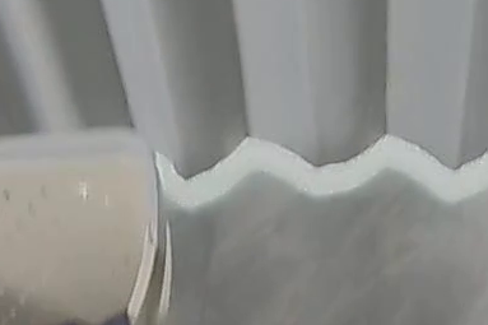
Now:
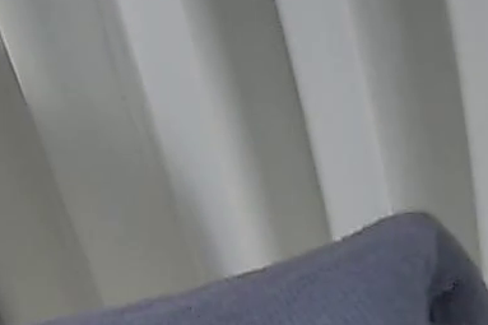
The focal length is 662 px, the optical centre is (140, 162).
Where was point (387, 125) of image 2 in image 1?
out of view
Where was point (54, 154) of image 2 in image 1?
out of view
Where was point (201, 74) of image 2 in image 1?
out of view
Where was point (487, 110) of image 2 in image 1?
out of view
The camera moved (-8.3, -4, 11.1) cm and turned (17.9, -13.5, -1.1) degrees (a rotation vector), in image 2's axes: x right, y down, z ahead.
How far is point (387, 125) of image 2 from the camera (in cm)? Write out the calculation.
Match in image 1: out of view, so can't triangulate
Estimated depth ≈ 67.2 cm
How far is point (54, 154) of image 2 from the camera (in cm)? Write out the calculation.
Match in image 1: out of view, so can't triangulate
Estimated depth ≈ 85.6 cm
